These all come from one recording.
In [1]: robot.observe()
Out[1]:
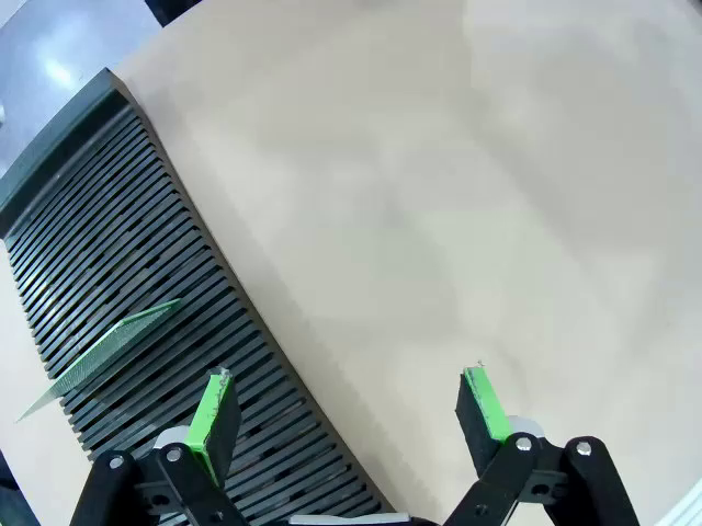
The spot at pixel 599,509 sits 6.6 cm from the camera.
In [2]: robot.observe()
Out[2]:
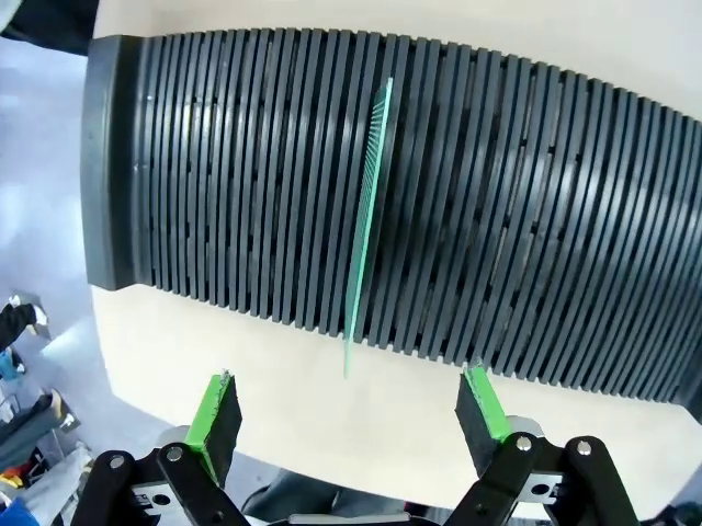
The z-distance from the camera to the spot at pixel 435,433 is 27.3 cm.
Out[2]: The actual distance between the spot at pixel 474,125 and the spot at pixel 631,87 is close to 10.9 cm.
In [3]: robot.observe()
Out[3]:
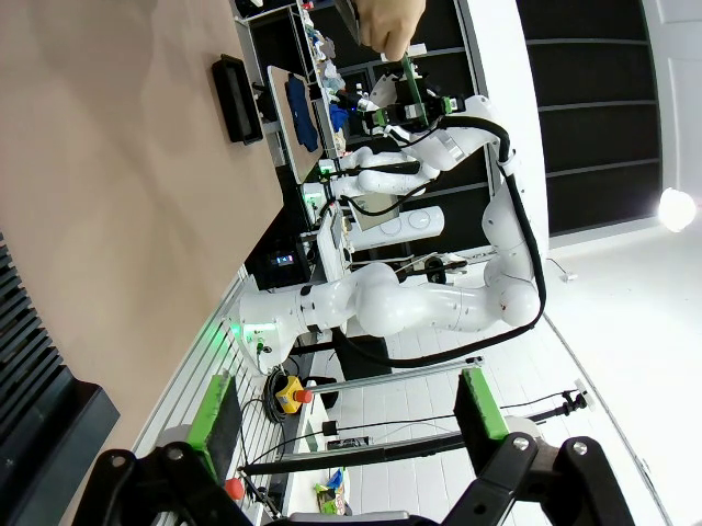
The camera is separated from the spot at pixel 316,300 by 91.6 cm.
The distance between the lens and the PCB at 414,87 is 56.7 cm.
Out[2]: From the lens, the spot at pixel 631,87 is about 17.6 cm away.
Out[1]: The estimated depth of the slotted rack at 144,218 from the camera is 24.9 cm.
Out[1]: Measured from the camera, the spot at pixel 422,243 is 24.8 cm away.
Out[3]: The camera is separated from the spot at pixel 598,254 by 447.0 cm.
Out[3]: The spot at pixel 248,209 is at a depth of 75.4 cm.
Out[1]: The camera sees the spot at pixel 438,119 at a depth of 25.7 cm.
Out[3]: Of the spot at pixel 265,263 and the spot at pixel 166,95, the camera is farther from the spot at pixel 265,263.
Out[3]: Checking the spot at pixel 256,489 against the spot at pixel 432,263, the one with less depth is the spot at pixel 256,489.
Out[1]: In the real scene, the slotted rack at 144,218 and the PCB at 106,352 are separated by 9.5 cm, point to point.
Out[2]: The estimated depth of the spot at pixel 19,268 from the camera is 161.0 cm.
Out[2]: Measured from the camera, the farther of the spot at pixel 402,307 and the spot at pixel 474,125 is the spot at pixel 402,307.
